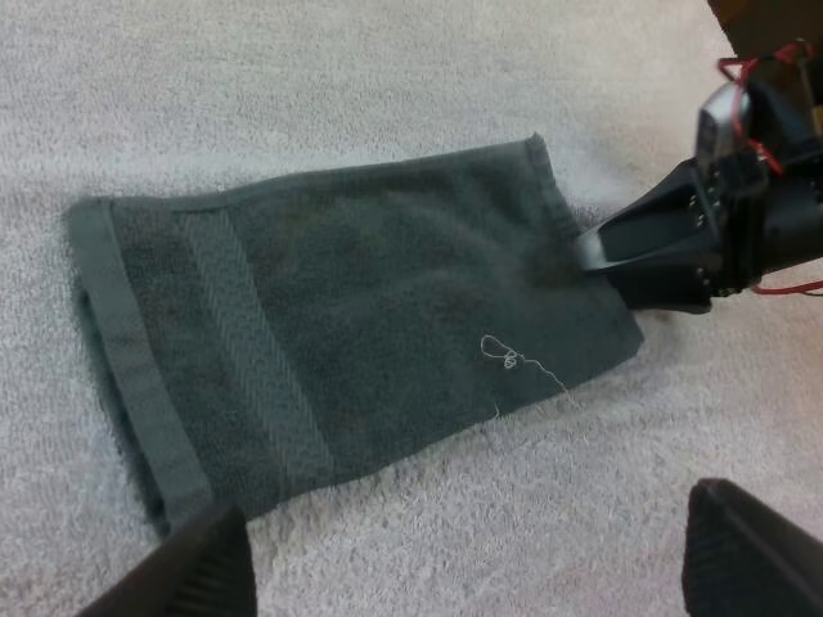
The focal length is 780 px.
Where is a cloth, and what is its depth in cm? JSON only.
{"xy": [292, 324], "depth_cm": 37.5}
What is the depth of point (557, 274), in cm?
47.0
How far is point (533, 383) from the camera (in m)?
0.427
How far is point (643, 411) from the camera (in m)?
0.467
